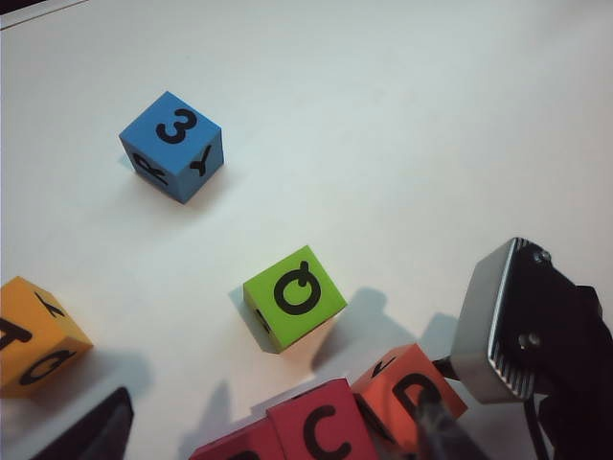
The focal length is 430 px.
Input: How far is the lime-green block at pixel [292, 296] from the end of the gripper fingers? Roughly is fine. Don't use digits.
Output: nineteen centimetres
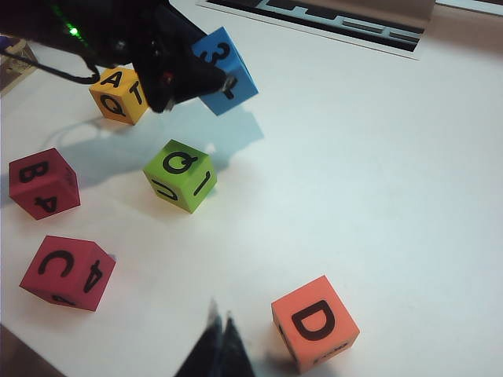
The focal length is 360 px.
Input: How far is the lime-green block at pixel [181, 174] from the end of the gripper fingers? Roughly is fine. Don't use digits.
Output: twenty-nine centimetres
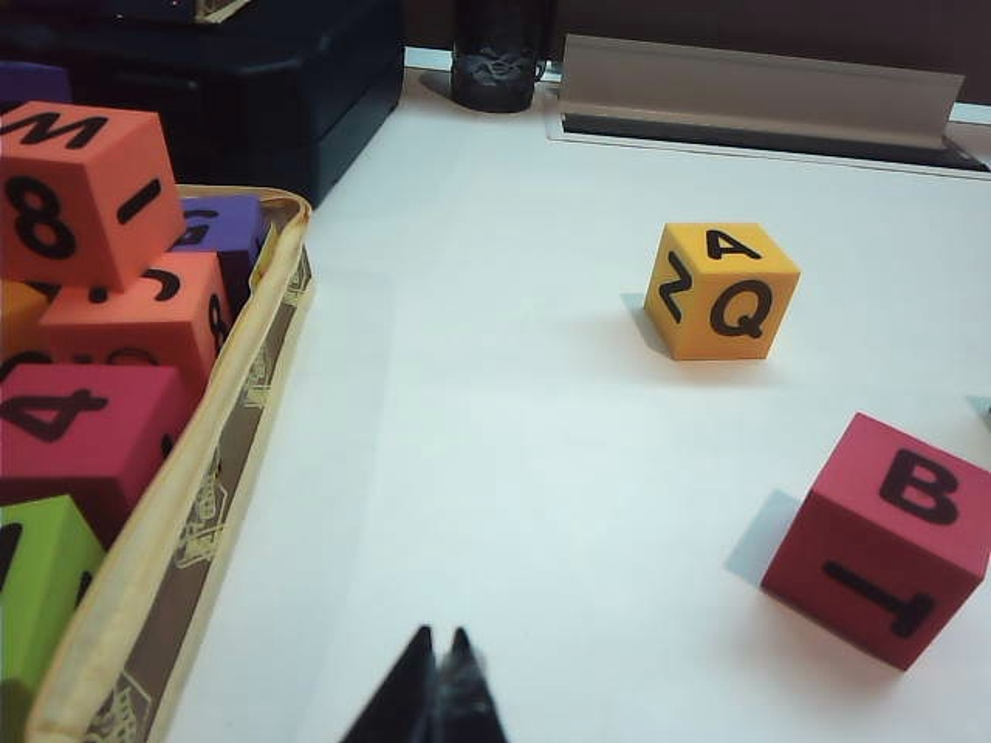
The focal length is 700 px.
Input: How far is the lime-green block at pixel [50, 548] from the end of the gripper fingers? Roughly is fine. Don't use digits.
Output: thirteen centimetres
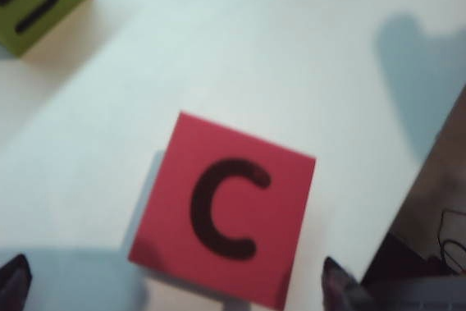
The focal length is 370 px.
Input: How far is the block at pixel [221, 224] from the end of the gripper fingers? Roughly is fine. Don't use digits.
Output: three centimetres
